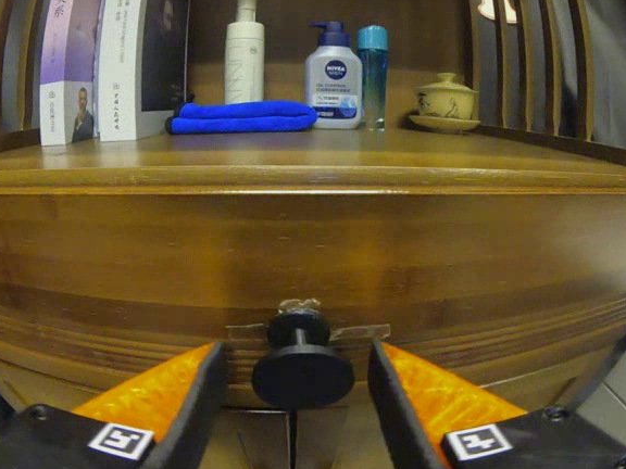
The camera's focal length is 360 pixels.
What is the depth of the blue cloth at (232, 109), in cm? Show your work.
Actual span ≈ 12.1 cm
Opposite edges: (180, 110), (312, 108)
Apparent span = √((312 − 180)² + (110 − 108)²) = 132 px
Depth = focal length × actual span ÷ apparent span = 360 × 12.1 ÷ 132 = 33.0 cm
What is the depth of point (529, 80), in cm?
31.9
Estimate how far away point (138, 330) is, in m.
0.145
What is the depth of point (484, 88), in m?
0.431
